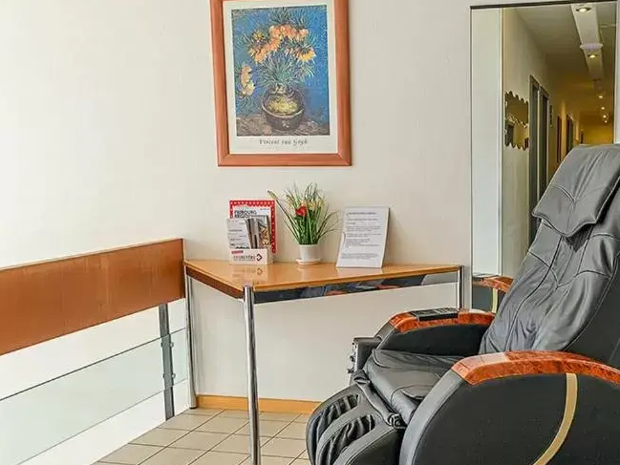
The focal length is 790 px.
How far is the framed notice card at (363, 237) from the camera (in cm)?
345.7
